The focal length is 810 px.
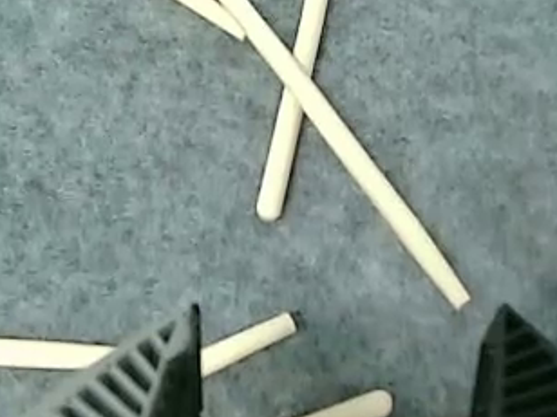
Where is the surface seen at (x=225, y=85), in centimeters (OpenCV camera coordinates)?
(-1.3, -2.9, 19.3)

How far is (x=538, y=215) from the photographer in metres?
0.18

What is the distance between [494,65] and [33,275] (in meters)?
0.12

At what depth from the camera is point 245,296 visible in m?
0.17

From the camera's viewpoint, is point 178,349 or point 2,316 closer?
point 178,349

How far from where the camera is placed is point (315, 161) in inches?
7.33

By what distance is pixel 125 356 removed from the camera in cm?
11.3

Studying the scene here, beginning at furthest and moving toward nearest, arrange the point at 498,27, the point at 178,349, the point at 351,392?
the point at 498,27
the point at 351,392
the point at 178,349

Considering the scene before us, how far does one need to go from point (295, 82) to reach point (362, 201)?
0.03 m

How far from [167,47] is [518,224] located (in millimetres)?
91

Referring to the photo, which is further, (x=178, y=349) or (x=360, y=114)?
(x=360, y=114)

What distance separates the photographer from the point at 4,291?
0.17 meters

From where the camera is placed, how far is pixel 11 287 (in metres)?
0.17

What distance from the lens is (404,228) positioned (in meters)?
0.18

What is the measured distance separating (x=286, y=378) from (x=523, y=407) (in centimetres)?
7.6

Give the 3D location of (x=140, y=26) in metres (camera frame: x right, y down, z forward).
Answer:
(-0.033, -0.044, 0.198)

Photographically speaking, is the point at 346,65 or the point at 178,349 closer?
the point at 178,349

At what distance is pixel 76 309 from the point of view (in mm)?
172

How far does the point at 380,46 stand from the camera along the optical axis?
0.649ft

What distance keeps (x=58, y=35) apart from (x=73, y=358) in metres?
0.08

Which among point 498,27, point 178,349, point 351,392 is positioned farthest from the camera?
point 498,27

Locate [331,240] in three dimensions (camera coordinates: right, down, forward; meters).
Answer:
(0.012, 0.007, 0.179)
